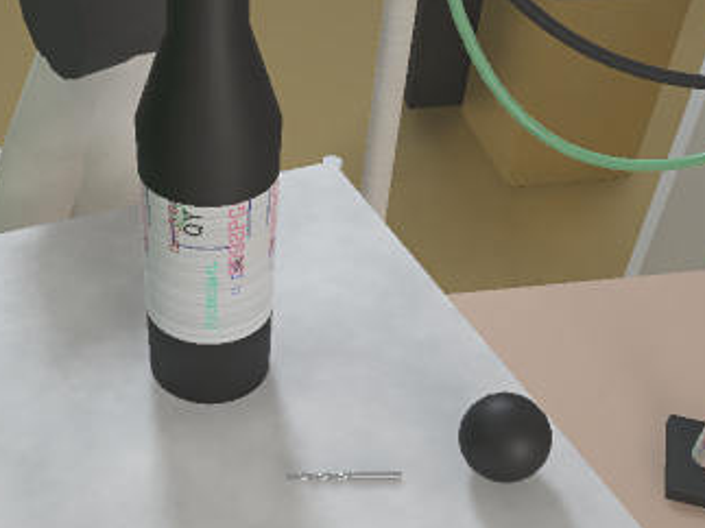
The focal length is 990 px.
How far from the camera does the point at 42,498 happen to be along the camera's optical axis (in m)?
0.414

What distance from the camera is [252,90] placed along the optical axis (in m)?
0.382

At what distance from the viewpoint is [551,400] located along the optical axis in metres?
0.837

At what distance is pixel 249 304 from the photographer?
0.438 metres

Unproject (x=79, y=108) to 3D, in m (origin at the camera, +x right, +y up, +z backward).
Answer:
(-0.160, 0.091, -0.576)

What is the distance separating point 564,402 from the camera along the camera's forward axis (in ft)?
2.745

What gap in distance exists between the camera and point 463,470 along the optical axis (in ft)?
1.482

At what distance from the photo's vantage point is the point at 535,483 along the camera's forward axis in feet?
1.477

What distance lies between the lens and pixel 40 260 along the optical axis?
0.539 meters
